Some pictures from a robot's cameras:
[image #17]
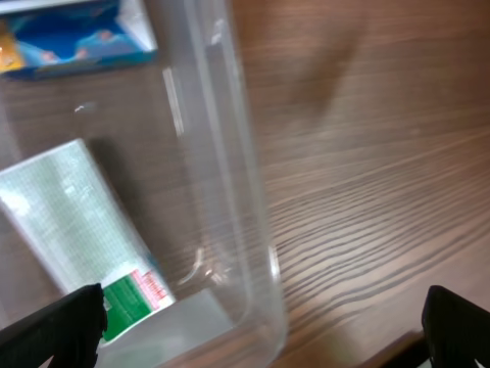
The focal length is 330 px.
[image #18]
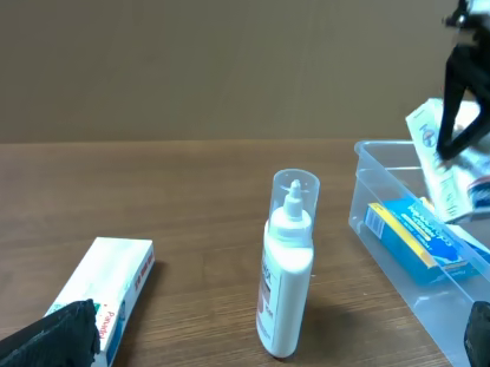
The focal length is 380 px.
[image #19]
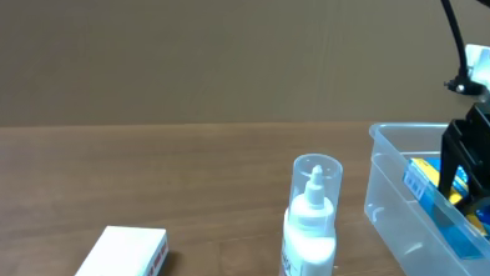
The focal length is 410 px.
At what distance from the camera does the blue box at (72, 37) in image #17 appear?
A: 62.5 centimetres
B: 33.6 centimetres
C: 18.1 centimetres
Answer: C
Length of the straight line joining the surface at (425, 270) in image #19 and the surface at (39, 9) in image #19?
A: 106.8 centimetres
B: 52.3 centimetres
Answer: B
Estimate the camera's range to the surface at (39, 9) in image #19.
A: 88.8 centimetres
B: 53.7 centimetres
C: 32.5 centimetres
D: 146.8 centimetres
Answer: B
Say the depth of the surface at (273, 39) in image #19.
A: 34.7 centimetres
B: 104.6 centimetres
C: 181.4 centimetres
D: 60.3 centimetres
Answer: D
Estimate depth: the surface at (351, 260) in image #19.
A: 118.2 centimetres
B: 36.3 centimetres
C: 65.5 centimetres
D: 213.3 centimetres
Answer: B
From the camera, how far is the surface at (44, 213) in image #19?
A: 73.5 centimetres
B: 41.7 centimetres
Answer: B
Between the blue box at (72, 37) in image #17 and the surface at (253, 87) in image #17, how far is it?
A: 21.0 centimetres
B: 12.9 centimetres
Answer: B
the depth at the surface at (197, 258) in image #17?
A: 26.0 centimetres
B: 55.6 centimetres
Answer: A
